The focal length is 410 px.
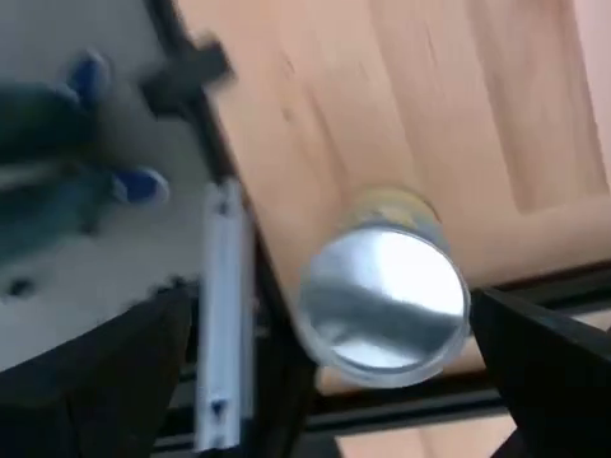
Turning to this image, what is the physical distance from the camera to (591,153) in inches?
8.69

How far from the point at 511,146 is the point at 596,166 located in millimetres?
44

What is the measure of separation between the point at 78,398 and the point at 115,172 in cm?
25.8

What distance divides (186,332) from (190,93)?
0.185 meters

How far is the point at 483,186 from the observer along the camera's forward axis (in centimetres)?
23.5

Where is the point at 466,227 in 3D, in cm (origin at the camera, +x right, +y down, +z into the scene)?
(9.3, -0.1, 24.3)

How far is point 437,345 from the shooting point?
0.513ft

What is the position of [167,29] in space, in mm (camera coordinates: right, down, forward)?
(-83, -119, 247)

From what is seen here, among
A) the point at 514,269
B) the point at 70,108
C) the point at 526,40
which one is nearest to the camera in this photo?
the point at 526,40

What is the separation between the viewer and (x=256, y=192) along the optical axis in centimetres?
26.3

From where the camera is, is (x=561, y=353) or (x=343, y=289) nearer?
(x=561, y=353)

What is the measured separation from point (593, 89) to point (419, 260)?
147 millimetres

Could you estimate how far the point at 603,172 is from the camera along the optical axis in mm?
222

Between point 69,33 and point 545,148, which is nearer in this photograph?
point 545,148

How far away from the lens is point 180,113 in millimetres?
255

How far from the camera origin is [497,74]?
0.219 meters

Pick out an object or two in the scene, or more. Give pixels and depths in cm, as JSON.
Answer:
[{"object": "black frame rail", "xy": [265, 283], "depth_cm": 27.6}, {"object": "silver-topped can", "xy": [383, 303], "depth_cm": 15.8}]

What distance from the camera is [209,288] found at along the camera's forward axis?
0.234m
